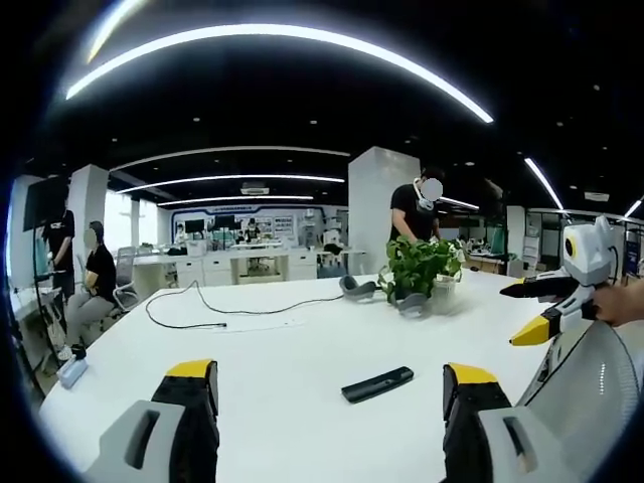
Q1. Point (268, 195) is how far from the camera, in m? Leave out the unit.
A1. 5.32

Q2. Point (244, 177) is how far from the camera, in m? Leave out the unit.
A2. 4.44

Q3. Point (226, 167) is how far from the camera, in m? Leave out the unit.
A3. 3.87

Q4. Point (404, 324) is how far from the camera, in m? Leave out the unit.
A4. 0.62

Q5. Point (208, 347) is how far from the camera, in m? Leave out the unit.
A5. 0.45

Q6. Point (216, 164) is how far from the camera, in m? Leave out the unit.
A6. 3.59

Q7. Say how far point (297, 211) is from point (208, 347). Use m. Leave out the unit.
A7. 5.51

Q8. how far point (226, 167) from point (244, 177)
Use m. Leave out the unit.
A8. 0.60

